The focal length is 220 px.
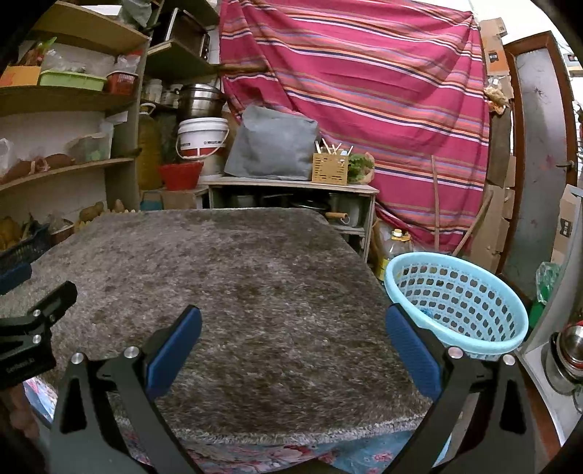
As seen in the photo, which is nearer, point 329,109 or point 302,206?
point 302,206

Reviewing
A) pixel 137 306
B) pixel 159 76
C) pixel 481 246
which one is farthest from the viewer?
pixel 481 246

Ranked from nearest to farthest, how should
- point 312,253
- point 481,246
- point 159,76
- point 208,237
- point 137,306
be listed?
point 137,306, point 312,253, point 208,237, point 159,76, point 481,246

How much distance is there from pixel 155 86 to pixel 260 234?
1266mm

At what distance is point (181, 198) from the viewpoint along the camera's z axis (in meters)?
0.853

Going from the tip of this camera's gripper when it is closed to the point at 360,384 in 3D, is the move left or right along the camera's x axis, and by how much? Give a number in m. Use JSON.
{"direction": "right", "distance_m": 0.051}

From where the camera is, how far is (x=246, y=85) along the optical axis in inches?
43.72

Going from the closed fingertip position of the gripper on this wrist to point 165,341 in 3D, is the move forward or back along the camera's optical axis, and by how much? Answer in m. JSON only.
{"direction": "back", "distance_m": 0.056}

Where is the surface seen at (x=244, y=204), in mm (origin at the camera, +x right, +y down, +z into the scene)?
(-232, -172, 1063)

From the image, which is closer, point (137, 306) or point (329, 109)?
point (137, 306)

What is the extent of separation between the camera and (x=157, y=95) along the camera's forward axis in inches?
37.49

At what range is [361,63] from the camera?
3.147 ft

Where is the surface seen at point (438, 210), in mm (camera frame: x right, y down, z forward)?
(944, -187, 1229)

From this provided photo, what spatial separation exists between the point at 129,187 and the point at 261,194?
26.30 inches

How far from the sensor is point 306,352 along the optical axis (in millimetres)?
172

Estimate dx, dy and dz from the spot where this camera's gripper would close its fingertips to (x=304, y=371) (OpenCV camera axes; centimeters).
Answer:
(0.8, 6.6, 2.4)

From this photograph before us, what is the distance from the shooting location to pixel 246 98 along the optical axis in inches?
45.73

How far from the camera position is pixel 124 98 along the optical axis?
627 millimetres

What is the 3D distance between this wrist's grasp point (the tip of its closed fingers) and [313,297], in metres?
0.127

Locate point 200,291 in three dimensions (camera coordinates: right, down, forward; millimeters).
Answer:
(-112, 63, 252)

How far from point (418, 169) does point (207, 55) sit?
1.554 meters

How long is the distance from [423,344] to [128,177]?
1.164 m

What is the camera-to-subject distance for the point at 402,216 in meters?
1.294

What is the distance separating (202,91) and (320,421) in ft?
4.451

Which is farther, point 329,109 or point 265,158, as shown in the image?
point 329,109

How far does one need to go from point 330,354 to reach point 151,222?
1.782 ft

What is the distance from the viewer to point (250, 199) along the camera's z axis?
106.1 centimetres
